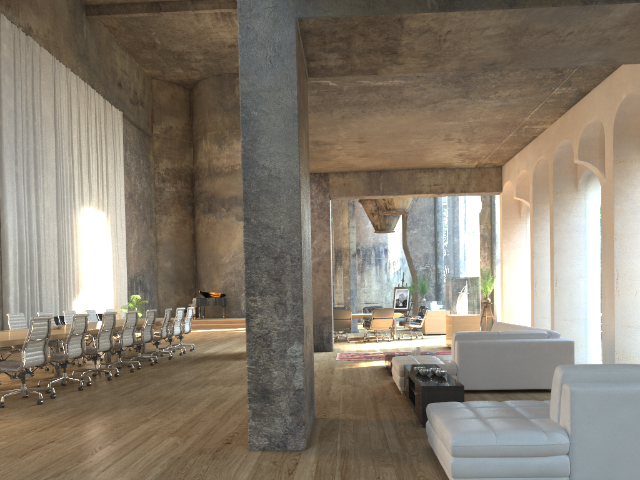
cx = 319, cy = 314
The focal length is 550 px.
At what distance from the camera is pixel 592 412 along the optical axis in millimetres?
3156

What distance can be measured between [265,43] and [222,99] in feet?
75.3

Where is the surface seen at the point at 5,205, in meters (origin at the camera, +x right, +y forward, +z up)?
(-8.13, 14.19, 2.81)

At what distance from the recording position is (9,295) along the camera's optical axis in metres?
14.3

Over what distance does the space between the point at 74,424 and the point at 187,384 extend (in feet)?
8.14

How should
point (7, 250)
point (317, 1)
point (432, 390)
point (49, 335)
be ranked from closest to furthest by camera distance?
point (317, 1)
point (432, 390)
point (49, 335)
point (7, 250)

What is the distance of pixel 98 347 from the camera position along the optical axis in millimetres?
8138

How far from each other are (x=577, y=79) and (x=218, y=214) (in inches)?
801

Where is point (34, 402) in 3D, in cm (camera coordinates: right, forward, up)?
(-338, 649, -105)

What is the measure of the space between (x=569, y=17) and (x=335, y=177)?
25.5 feet

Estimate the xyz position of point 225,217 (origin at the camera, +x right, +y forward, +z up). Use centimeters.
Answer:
(-439, 2547, 447)

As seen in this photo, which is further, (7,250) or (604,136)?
(7,250)

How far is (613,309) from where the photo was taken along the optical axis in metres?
6.86

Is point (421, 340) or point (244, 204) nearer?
point (244, 204)

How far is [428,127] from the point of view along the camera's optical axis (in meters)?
8.76

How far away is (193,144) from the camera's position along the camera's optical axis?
27.0 metres

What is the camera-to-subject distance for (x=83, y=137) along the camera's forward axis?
18.5 m

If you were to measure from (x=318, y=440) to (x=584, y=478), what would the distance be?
202 cm

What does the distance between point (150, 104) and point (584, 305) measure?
22712mm

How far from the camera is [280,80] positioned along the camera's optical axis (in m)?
4.14

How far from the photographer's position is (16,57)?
1476 cm

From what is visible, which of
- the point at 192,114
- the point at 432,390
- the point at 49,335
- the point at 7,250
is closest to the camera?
the point at 432,390
